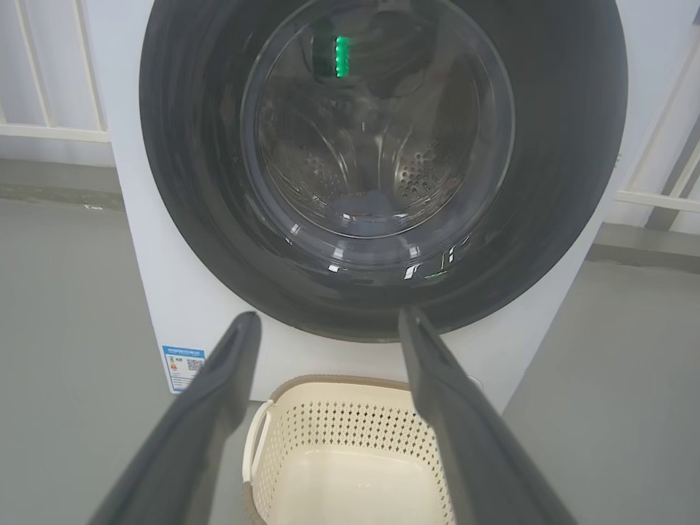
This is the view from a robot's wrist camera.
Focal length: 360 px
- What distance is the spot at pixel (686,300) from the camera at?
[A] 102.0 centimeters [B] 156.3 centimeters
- A
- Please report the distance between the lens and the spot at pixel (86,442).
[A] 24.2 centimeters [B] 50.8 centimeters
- B
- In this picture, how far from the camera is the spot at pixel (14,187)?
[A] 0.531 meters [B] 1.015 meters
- B
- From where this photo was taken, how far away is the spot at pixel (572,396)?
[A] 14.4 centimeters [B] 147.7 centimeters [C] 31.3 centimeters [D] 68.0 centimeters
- D
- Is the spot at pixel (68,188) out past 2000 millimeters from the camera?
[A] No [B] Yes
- A
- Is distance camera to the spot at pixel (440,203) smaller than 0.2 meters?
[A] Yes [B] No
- B
